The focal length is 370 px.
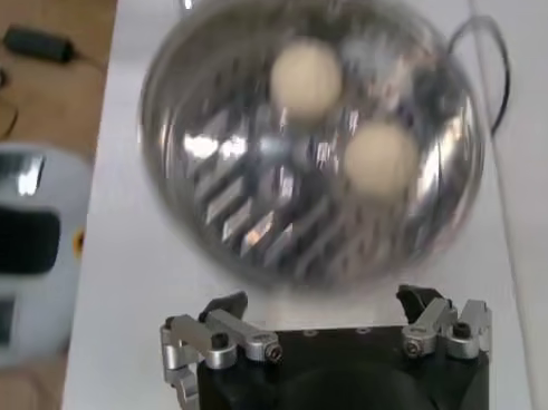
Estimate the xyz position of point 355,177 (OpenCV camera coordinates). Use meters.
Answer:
(0.081, -0.027, 0.359)

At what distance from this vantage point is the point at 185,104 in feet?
1.236

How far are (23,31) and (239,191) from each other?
1.428 m

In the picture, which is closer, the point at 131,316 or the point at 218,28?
the point at 218,28

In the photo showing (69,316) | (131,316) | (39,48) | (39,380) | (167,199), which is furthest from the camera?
(39,48)

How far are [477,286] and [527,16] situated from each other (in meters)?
0.505

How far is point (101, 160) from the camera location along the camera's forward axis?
0.521 meters

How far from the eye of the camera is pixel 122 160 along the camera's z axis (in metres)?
0.524

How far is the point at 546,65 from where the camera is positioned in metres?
0.610

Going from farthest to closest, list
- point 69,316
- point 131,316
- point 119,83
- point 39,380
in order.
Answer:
point 39,380 > point 69,316 > point 119,83 > point 131,316

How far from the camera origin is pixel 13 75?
135.1 cm

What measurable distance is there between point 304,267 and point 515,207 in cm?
39.5

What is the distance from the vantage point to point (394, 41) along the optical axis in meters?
0.371

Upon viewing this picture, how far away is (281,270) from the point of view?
0.354 meters

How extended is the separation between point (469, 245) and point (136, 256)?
1.570ft

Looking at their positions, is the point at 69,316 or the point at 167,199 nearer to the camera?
the point at 167,199

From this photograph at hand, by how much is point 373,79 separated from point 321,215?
17.2cm

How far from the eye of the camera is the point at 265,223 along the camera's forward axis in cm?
36.4

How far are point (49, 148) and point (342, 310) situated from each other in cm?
93.9

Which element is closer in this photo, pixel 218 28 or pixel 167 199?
pixel 167 199

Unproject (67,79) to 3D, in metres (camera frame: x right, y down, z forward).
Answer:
(-0.726, -0.442, 1.361)

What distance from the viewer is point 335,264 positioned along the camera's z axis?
14.14 inches

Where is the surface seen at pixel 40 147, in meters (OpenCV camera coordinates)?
(-0.631, -0.155, 1.050)
